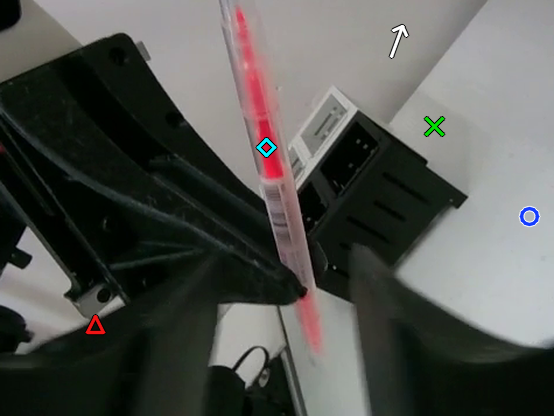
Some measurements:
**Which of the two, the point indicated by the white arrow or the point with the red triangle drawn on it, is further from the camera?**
point indicated by the white arrow

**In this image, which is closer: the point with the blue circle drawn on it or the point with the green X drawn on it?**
point with the blue circle drawn on it

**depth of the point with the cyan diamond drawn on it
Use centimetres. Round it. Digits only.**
12

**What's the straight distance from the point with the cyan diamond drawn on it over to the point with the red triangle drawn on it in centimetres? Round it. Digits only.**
6

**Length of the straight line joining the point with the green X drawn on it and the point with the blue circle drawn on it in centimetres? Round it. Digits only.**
22

